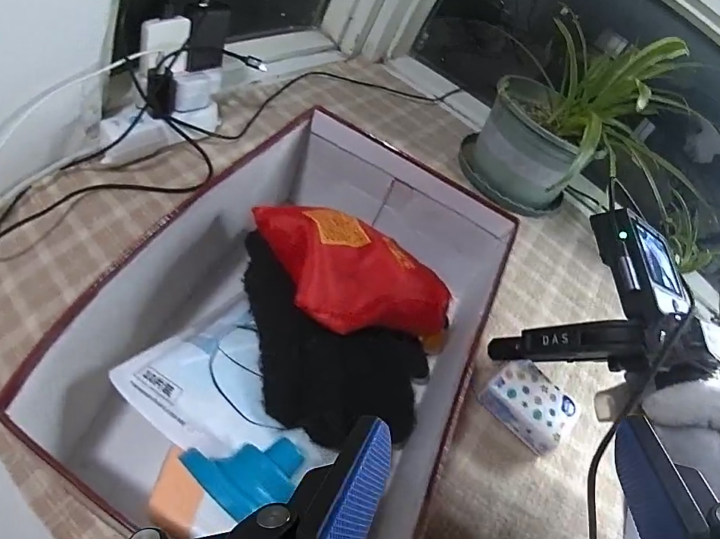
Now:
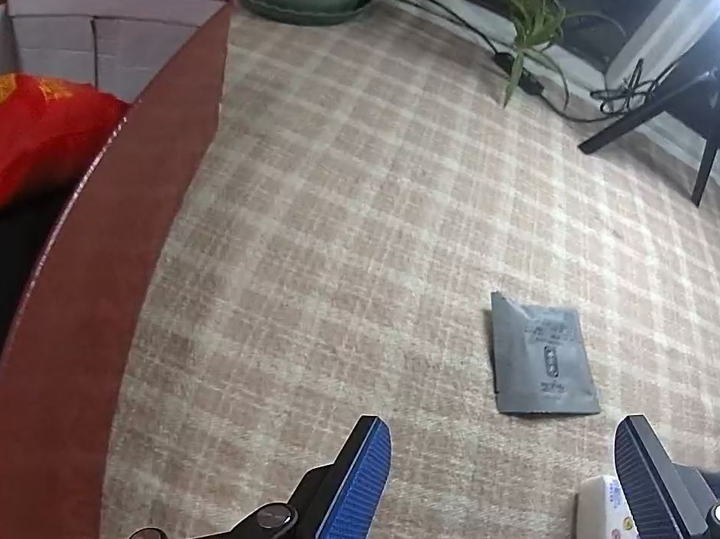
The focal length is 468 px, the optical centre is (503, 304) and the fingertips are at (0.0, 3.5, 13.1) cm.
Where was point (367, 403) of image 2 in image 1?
[552, 523]
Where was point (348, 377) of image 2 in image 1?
[543, 504]
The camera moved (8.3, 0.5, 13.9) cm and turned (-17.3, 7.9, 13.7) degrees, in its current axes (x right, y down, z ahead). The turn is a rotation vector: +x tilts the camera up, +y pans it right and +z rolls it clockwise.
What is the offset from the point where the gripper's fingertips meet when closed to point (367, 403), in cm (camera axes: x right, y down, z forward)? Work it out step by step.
Match in image 1: (552, 523)
Lens distortion: too large to triangulate
Depth ≈ 22.1 cm
Right of the camera ≈ -6.7 cm
Down from the camera ≈ 4.9 cm
Offset = (right, down, depth) - fingertips = (-6.7, 4.9, 22.1) - (0.0, 3.5, 13.1) = (-6.7, 1.4, 9.0) cm
Between the fingers? no
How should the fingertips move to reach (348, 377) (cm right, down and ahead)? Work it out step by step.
Match in image 1: (543, 504)
Lens distortion: too large to triangulate
Depth ≈ 22.3 cm
Right of the camera ≈ -7.8 cm
Down from the camera ≈ 3.7 cm
Offset = (right, down, depth) - fingertips = (-7.8, 3.7, 22.3) - (0.0, 3.5, 13.1) = (-7.8, 0.2, 9.2) cm
Between the fingers? no
